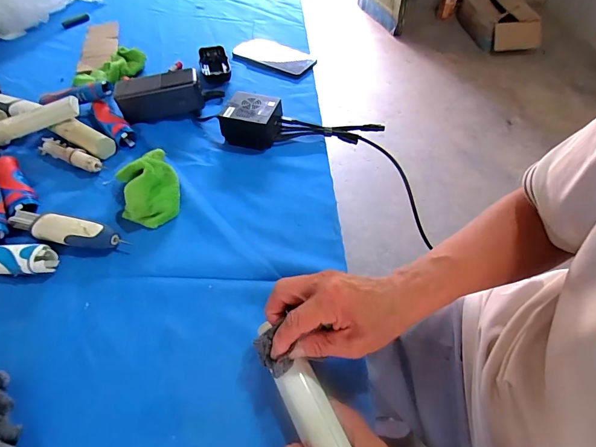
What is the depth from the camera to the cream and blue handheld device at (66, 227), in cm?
41.2
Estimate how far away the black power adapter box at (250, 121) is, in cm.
53.8
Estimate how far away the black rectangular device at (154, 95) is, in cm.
56.7
